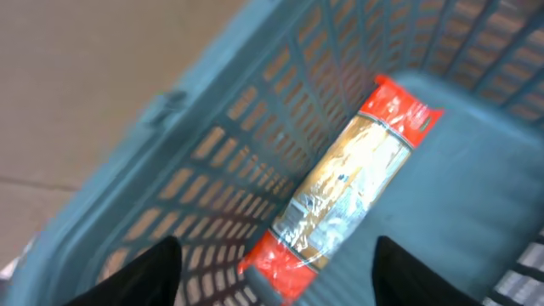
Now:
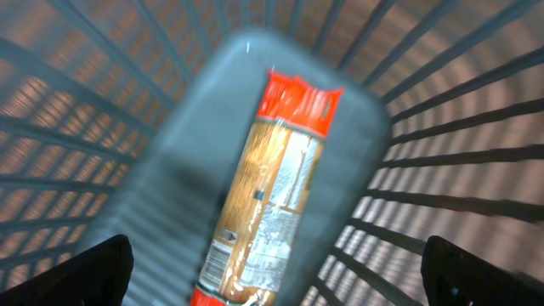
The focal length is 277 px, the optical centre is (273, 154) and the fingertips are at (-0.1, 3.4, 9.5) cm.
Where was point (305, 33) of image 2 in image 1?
[468, 73]
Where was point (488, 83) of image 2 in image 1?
out of view
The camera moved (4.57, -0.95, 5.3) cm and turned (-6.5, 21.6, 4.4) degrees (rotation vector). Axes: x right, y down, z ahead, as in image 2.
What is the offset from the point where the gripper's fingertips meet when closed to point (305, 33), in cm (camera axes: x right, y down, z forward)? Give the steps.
Match in image 1: (468, 73)
Lens distortion: small
With the camera's turn undone = (468, 73) rotated by (6.5, -21.6, -4.4) degrees = (337, 44)
Parallax in x = 337 - 305 = 32 px
Pixels from centre = 337 - 273 = 64 px
Depth = (focal length * move right - pixels from centre * move ahead) / parallax = (277 * 4.57 - 64 * 5.3) / 32 = (1265.89 - 339.2) / 32 = 926.69 / 32 = 29.0 cm
Right of the camera = (x - centre x) * depth / focal length = (305 - 273) * 29.0 / 277 = 3.4 cm
Down from the camera = (y - centre y) * depth / focal length = (33 - 154) * 29.0 / 277 = -12.7 cm
Offset = (right, down, depth) - fingertips = (3.4, -12.7, 29.0) - (-0.1, 3.4, 9.5) = (3.5, -16.1, 19.5) cm
If I closed now, would that point be between the fingertips? no
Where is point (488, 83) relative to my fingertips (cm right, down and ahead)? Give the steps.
Match in image 1: out of view, so can't triangulate
Depth by eye ≈ 19.2 cm
Right of the camera ≈ 15.1 cm
Down from the camera ≈ -5.0 cm
Offset = (right, down, depth) - fingertips = (15.1, -5.0, 19.2) - (-0.1, 3.4, 9.5) = (15.2, -8.4, 9.7) cm
If I closed now, would that point be between the fingertips? no
